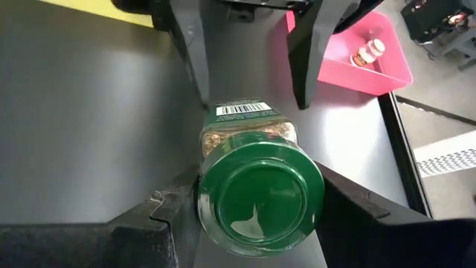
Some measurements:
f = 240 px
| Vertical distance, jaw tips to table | 207 mm |
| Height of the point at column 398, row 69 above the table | 53 mm |
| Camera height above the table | 302 mm |
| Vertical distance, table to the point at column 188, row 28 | 194 mm |
